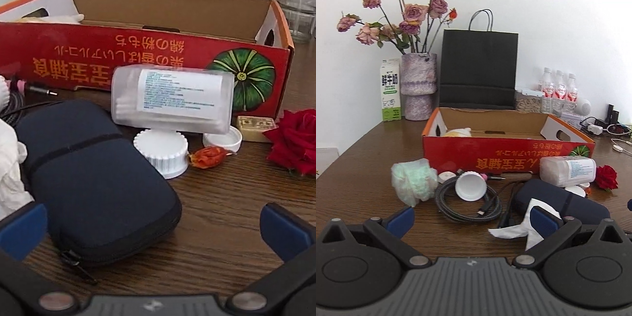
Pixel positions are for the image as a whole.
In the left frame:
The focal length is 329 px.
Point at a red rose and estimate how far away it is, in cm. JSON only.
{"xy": [306, 141], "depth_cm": 21.3}
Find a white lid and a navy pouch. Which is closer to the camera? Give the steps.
White lid: at (162, 153), depth ≈ 21.8 cm
Navy pouch: at (96, 179), depth ≈ 17.6 cm
Comparison: 17.6 < 21.8
Closer to the camera: navy pouch
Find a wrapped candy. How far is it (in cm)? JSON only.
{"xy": [209, 157], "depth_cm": 22.3}
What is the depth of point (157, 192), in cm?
17.3
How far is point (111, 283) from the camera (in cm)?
15.3
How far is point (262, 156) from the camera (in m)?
0.242
